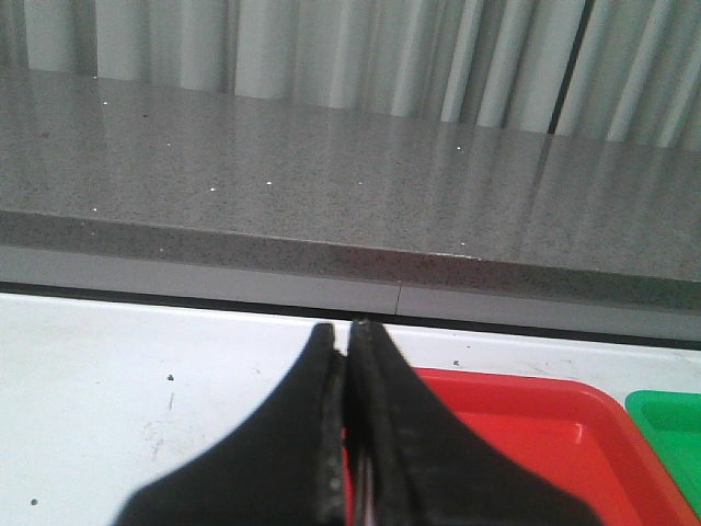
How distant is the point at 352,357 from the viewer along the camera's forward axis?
0.112 m

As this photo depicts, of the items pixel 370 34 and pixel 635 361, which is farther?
pixel 370 34

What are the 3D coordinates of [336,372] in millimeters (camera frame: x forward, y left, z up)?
(106, 3, -26)

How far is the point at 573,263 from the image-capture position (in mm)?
593

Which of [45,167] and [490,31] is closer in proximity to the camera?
[45,167]

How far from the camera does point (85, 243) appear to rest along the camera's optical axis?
55.8 cm

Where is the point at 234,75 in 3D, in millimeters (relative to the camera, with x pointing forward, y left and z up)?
(1156, 250, 351)

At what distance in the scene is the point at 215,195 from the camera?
0.639 m

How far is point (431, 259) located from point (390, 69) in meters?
0.676

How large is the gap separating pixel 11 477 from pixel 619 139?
122.4 centimetres

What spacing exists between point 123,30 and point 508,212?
0.857m

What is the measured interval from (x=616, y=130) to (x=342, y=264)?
884 mm

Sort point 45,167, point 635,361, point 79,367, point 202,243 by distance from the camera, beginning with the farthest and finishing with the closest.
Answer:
point 45,167 → point 635,361 → point 202,243 → point 79,367

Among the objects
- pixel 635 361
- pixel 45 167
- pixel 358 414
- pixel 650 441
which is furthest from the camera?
pixel 45 167

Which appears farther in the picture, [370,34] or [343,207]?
[370,34]

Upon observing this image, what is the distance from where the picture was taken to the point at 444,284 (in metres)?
0.589

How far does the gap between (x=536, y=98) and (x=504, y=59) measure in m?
0.109

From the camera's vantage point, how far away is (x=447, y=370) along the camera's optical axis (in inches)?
19.50

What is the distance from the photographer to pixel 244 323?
1.894 feet

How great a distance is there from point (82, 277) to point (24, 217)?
0.083 meters

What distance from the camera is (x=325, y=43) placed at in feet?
3.619

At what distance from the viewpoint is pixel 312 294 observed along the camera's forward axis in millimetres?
595

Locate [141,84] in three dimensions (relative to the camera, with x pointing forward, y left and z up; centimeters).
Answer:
(112.2, 43.5, 31.9)
